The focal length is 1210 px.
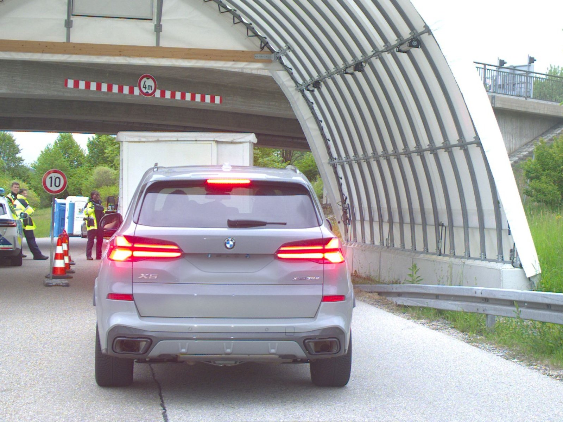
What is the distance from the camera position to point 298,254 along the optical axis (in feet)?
28.3

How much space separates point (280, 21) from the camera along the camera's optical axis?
984 inches

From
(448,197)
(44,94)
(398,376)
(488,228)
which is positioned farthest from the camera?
(44,94)

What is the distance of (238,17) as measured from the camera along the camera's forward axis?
26.3m

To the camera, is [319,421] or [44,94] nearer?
[319,421]

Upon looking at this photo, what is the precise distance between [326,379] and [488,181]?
976 cm

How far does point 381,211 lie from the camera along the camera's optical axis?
80.9 ft

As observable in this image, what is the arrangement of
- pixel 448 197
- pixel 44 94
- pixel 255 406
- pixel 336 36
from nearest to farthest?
pixel 255 406
pixel 448 197
pixel 336 36
pixel 44 94

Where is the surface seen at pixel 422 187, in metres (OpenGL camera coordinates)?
(2.54, 0.43, -21.76)

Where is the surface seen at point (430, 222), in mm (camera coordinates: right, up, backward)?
(2672, -201, -21622)

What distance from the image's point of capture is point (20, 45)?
25.3 meters

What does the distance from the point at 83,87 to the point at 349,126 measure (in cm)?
1489

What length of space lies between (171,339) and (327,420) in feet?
4.08

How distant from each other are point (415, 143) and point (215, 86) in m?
20.4

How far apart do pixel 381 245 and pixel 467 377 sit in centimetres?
1407

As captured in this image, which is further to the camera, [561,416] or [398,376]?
[398,376]

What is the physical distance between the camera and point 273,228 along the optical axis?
28.4 feet

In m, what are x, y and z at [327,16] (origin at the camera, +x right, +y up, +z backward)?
(0.85, 3.54, -22.01)

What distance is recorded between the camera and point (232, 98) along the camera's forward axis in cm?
4100

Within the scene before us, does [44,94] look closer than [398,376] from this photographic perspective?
No

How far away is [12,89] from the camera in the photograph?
3637 centimetres

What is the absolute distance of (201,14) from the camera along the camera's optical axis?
85.9 ft

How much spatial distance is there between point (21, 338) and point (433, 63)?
8737 mm
